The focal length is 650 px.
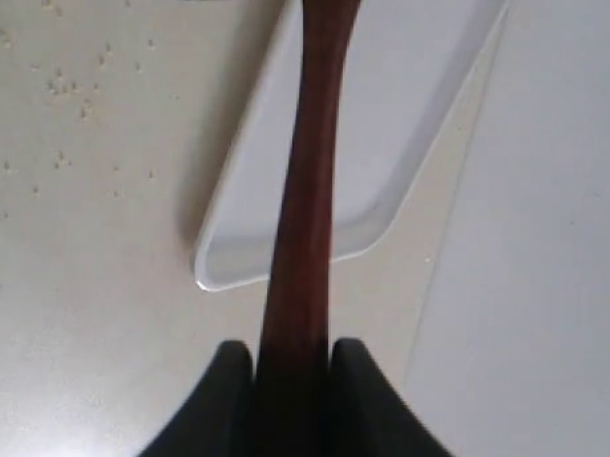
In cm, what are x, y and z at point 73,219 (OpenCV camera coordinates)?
(-8.8, -0.3, 24.8)

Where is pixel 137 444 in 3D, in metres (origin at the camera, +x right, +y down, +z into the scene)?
(-0.096, 0.124, 0.379)

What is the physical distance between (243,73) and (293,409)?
0.196m

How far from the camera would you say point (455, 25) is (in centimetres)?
38.7

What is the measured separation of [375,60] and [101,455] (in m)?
0.256

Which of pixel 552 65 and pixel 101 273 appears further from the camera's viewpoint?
pixel 552 65

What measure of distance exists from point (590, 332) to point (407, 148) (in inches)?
8.49

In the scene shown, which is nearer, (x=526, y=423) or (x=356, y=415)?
(x=356, y=415)

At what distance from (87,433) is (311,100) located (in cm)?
27.7

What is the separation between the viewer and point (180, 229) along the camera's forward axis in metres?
0.299

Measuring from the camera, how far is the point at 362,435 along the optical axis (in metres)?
0.085

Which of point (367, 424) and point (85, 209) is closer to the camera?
point (367, 424)

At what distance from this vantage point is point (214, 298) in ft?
1.162

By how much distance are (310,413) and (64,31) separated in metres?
0.154

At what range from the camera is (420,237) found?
54.5cm

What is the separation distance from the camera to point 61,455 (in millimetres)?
328

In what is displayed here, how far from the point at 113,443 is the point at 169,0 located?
9.55 inches

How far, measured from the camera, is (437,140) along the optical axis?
1.516 feet

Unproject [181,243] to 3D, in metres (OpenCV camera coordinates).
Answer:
(-0.058, 0.007, 0.306)

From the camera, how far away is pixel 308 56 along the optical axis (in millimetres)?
117

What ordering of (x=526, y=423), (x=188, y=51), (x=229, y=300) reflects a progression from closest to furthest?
(x=188, y=51)
(x=229, y=300)
(x=526, y=423)

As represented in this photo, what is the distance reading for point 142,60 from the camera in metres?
0.231

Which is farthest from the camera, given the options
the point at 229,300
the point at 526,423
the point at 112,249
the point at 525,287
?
the point at 526,423
